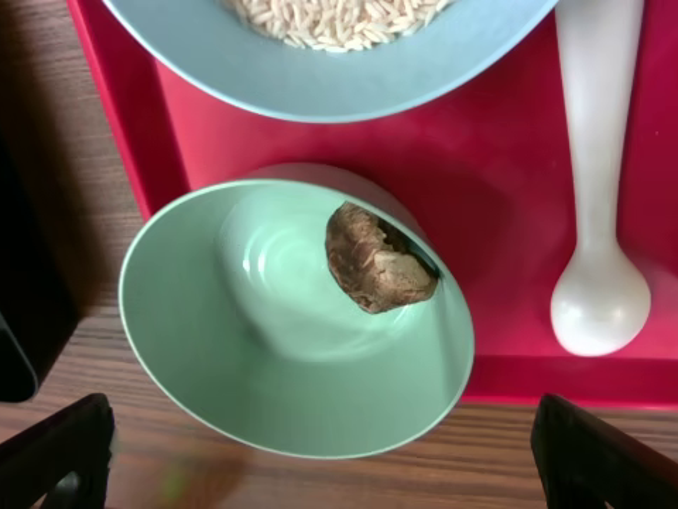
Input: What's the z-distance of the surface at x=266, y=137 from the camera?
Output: 6.5 in
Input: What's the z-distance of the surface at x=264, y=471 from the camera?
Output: 11.0 in
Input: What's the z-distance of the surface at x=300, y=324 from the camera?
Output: 8.0 in
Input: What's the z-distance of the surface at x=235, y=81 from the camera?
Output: 4.7 in
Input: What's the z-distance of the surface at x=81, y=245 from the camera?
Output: 8.2 in
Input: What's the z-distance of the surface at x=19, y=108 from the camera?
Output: 6.9 in
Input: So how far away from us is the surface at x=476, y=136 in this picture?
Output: 6.1 in
